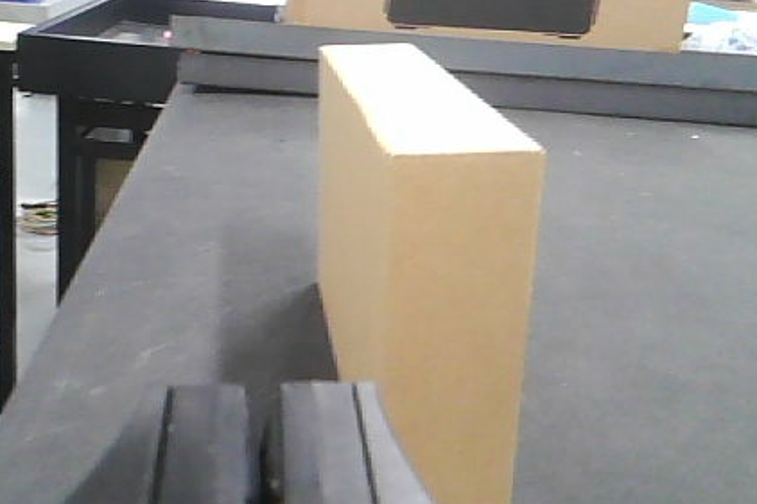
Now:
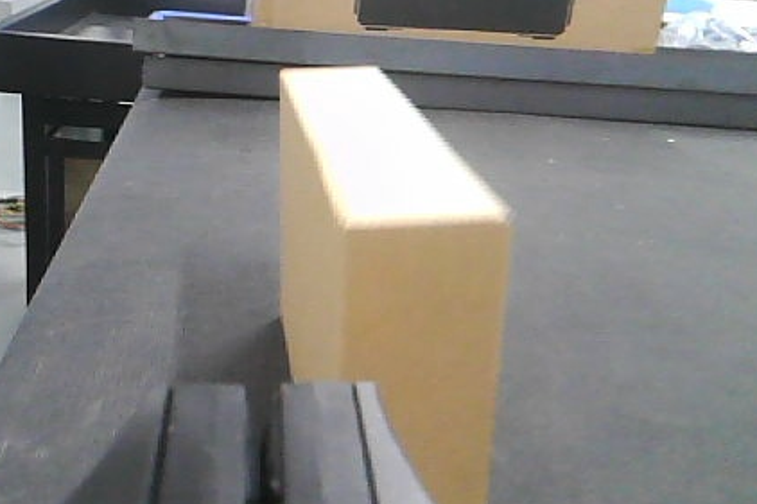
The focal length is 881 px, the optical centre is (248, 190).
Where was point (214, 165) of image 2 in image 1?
[249, 152]
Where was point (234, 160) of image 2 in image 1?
[268, 148]
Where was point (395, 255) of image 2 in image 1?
[437, 185]
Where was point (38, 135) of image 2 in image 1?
[71, 136]
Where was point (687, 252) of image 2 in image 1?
[712, 233]
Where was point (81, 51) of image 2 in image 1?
[115, 53]
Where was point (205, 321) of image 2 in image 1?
[246, 285]
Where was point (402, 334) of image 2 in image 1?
[442, 260]
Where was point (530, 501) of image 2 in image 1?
[559, 440]
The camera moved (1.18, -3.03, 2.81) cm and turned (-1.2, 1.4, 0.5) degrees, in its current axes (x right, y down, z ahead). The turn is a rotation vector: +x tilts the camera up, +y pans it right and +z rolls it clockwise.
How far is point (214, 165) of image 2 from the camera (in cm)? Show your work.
In image 1: (249, 152)
Lens distortion: small
Without the rotation = (249, 152) rotated by (1.2, -1.4, -0.5) degrees = (227, 134)
Parallax in y = 134 - 165 = -31 px
Pixels from centre = 134 - 190 = -56 px
Depth = (focal length × move down - pixels from centre × move ahead) / parallax = (881 × (-3.03) - (-56) × 2.81) / (-31) = (-2669.43 - (-157.36)) / (-31) = -2512.07 / (-31) = 81.0 cm
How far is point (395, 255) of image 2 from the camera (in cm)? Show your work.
In image 1: (437, 185)
Lens distortion: small
Without the rotation = (437, 185) rotated by (1.2, -1.4, -0.5) degrees = (415, 165)
Parallax in y = 165 - 255 = -90 px
Pixels from centre = 165 - 190 = -25 px
Depth = (focal length × move down - pixels from centre × move ahead) / parallax = (881 × (-3.03) - (-25) × 2.81) / (-90) = (-2669.43 - (-70.25)) / (-90) = -2599.18 / (-90) = 28.9 cm
